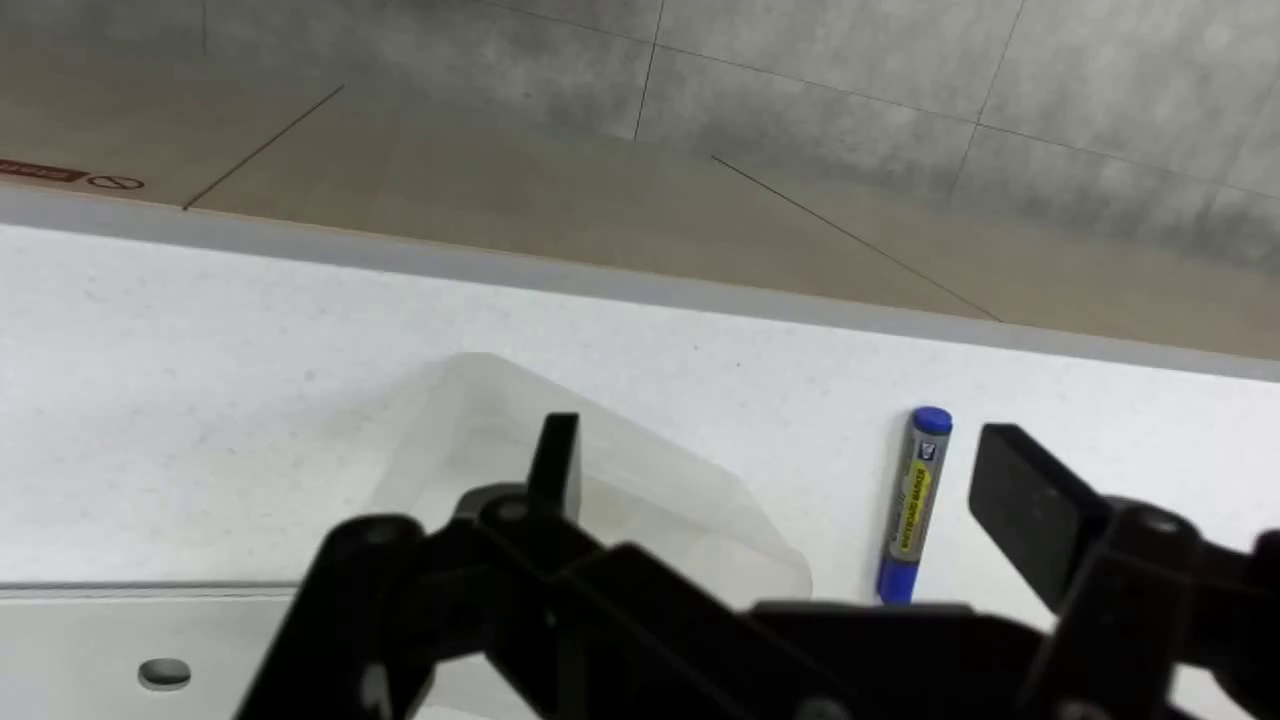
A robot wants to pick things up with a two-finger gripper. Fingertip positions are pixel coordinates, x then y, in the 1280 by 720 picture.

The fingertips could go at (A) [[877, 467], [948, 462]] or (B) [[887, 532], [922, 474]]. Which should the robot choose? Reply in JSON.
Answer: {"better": "A", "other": "too_narrow"}

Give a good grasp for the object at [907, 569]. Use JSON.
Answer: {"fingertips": [[864, 512], [943, 503]]}

